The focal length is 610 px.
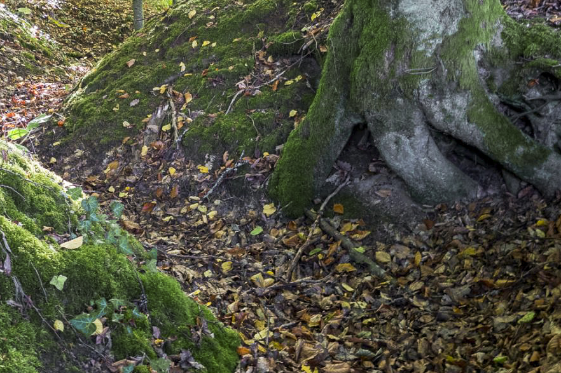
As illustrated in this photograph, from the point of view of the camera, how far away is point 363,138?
547 cm

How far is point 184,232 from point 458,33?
2.88m

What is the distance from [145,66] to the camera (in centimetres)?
762

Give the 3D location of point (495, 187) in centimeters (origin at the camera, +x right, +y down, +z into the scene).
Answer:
(172, 0, 511)

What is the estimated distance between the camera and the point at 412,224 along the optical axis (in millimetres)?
5063

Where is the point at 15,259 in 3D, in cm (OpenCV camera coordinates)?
(-142, 39, 319)

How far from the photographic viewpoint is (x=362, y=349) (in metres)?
4.15

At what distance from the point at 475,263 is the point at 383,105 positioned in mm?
1436

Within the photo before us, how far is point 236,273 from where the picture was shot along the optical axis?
16.2 feet

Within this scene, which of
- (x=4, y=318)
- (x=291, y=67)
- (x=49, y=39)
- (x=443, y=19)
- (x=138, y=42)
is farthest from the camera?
(x=49, y=39)

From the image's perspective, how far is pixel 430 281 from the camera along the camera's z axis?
179 inches

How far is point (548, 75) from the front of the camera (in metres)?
5.05

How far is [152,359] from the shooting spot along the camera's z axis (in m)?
3.26

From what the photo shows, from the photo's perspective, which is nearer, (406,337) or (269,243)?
(406,337)

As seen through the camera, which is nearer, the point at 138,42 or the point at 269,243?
the point at 269,243

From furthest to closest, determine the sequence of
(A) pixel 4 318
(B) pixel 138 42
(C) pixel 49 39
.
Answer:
(C) pixel 49 39 → (B) pixel 138 42 → (A) pixel 4 318

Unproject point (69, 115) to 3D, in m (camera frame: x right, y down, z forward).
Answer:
(-2.65, -0.89, 7.41)

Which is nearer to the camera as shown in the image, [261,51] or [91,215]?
[91,215]

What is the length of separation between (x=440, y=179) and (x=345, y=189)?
791 millimetres

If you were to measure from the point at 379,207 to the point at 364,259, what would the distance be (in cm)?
53

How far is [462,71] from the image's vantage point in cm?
494

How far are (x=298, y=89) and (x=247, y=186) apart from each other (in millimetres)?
1216

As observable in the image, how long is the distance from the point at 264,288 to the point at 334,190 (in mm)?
1161
